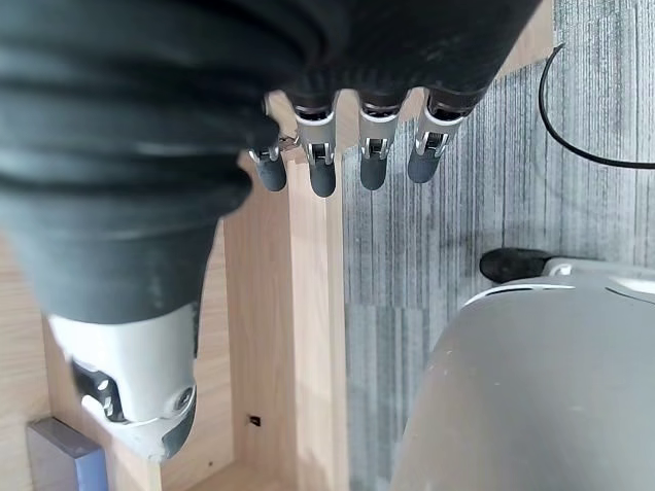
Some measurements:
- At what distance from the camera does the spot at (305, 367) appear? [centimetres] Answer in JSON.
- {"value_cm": 74.8}
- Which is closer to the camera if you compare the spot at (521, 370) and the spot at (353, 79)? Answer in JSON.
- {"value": "spot at (353, 79)"}
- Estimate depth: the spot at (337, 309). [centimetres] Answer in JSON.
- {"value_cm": 73.8}
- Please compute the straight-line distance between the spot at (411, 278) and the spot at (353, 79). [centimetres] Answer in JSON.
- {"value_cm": 64.0}
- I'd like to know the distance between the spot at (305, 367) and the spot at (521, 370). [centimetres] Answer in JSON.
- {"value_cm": 67.4}
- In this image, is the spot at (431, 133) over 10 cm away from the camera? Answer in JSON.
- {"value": true}
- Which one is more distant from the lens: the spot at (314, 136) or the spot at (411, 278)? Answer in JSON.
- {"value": "spot at (411, 278)"}
